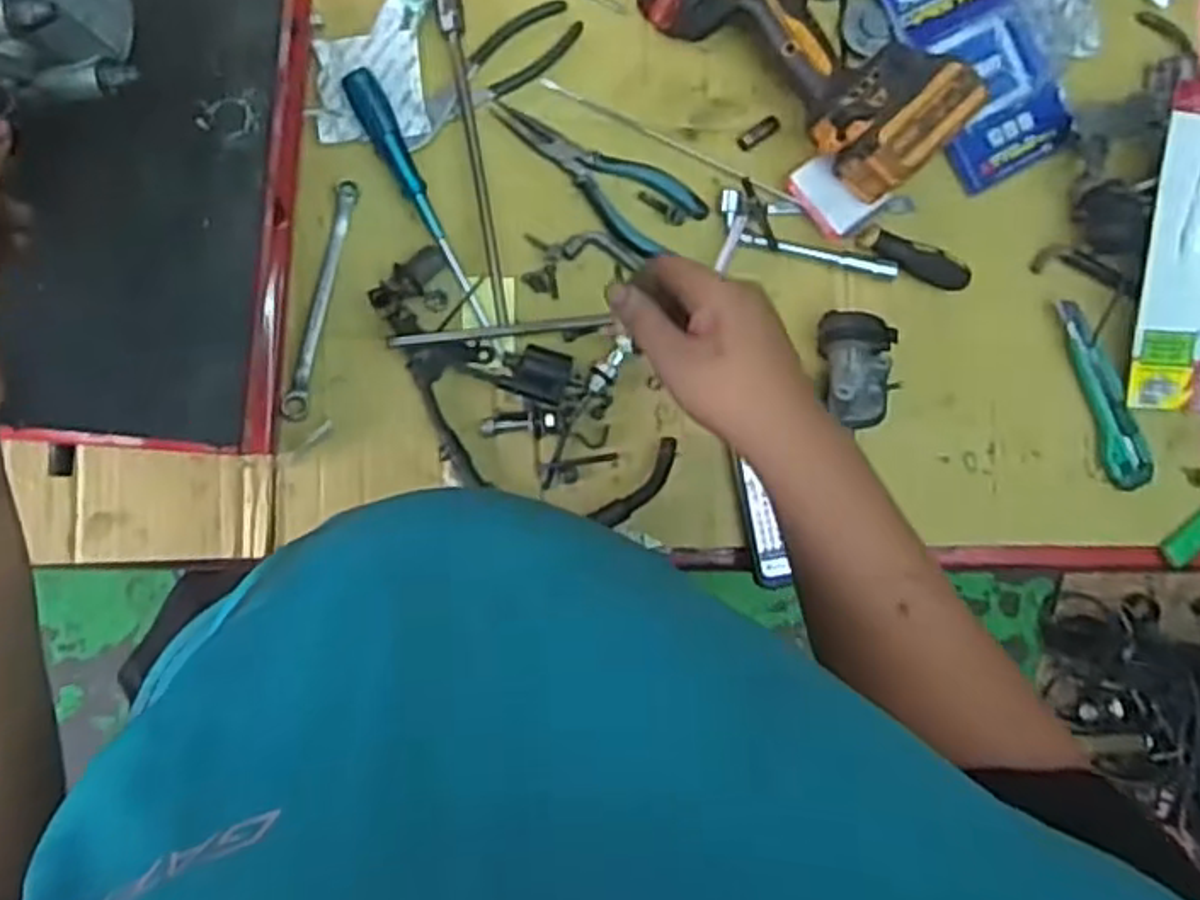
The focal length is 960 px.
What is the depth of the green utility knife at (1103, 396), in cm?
82.4
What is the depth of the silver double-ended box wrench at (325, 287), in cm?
75.3
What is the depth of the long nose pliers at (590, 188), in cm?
78.1
